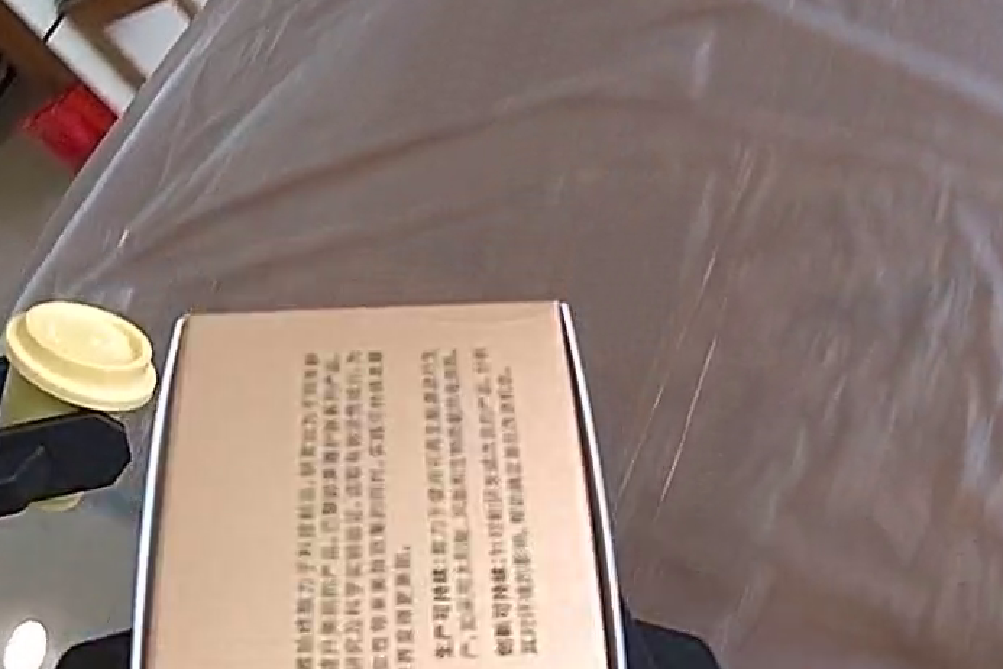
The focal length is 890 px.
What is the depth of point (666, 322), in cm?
23.0
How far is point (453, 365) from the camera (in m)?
0.087
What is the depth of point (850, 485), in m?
0.180
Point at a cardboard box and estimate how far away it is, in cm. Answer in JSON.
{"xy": [378, 621], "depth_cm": 7.3}
